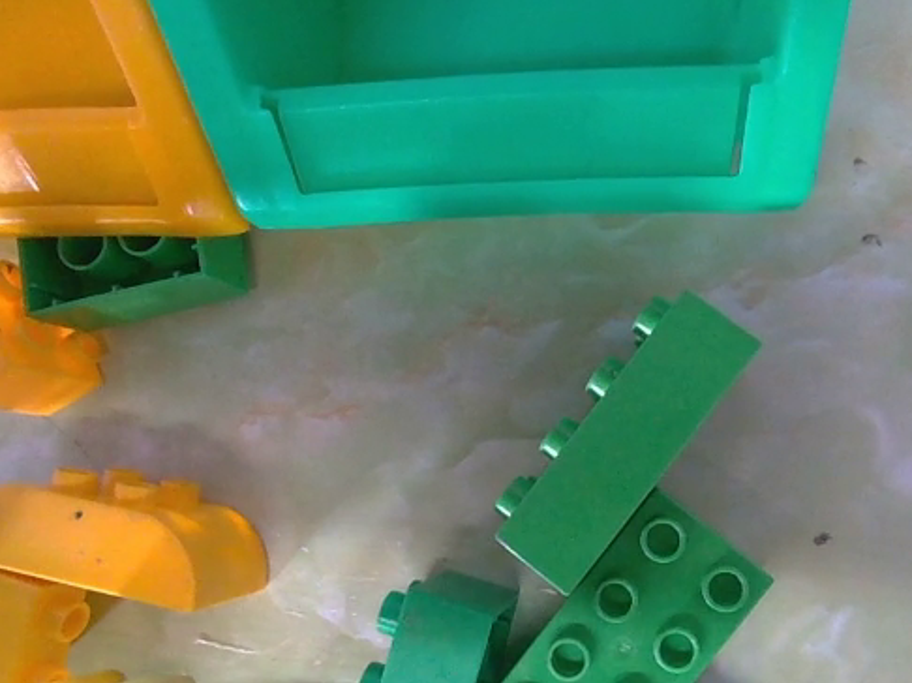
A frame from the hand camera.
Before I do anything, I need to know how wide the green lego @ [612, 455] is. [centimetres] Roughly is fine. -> It measures about 2 centimetres.
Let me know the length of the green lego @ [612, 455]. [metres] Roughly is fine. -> Looks like 0.06 metres.
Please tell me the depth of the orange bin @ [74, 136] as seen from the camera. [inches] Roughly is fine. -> 6 inches or so.
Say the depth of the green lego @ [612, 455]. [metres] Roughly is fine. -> Looks like 0.15 metres.
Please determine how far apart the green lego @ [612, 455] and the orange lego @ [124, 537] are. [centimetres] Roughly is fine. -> Best guess: 11 centimetres.
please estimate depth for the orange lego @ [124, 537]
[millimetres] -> I'd say 158 millimetres.
